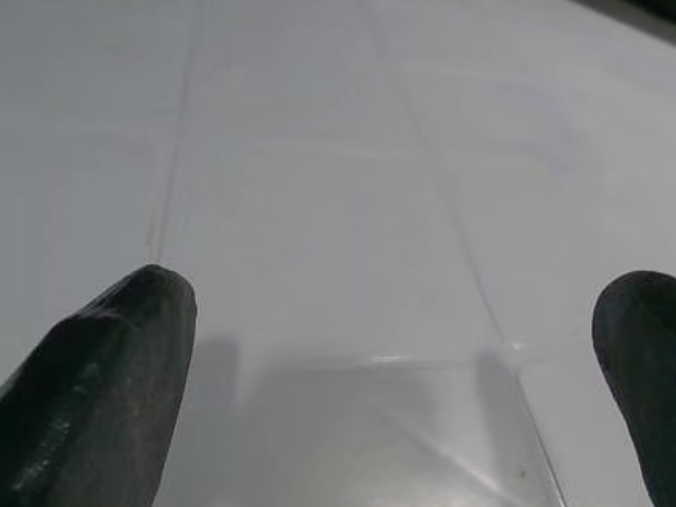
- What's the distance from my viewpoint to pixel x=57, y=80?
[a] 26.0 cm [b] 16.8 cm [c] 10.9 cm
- a
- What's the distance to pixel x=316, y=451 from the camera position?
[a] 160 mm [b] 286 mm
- a
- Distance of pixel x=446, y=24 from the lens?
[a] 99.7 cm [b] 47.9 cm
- b
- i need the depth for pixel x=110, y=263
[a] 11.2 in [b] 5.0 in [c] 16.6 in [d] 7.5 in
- d
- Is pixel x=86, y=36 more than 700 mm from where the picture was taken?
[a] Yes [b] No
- b
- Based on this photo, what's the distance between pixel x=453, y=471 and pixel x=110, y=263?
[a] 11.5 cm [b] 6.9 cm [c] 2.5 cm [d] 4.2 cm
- a
